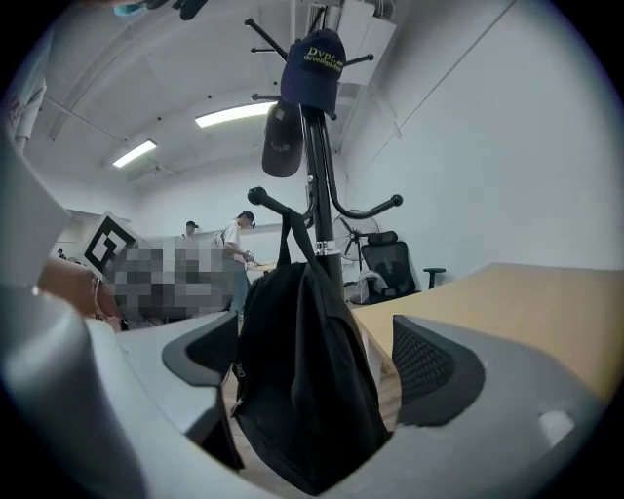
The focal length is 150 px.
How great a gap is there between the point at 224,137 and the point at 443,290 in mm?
3569

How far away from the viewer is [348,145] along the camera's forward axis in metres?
2.483

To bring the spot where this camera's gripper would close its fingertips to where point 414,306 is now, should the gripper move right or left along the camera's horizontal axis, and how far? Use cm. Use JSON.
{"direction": "right", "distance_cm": 34.2}

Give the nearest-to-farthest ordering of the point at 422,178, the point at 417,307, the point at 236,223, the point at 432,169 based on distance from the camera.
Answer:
the point at 417,307, the point at 432,169, the point at 422,178, the point at 236,223

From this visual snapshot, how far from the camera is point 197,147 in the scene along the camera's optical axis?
2179mm

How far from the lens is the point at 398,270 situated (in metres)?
1.359

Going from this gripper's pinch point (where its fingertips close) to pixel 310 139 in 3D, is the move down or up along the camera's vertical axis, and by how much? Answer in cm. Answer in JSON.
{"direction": "up", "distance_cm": 24.9}

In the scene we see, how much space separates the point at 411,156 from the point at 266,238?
2624mm

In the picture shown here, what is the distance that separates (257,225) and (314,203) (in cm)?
281.4

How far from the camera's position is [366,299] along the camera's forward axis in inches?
42.32

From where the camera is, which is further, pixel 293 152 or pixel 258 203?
pixel 293 152

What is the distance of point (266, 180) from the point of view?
2.786 metres

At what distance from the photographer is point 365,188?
7.247 ft

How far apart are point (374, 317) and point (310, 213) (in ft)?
1.200

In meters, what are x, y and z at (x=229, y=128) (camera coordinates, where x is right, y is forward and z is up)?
(-1.487, 2.014, 2.097)

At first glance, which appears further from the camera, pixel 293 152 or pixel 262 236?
pixel 262 236

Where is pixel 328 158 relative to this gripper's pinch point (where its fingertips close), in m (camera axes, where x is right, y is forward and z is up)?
(0.035, 0.137, 0.210)

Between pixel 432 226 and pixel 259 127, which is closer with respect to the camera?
pixel 432 226

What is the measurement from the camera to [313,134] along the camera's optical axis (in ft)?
0.783

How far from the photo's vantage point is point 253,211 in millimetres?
2771

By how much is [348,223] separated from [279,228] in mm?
1385

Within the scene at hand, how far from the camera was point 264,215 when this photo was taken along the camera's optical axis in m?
2.796

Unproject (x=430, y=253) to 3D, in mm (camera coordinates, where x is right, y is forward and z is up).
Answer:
(1066, 1124, -80)

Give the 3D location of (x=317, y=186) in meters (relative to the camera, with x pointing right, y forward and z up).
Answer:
(0.008, 0.235, 0.097)

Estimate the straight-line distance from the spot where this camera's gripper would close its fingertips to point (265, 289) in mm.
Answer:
108

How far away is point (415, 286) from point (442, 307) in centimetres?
116.2

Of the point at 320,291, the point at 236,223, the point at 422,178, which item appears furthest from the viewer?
the point at 236,223
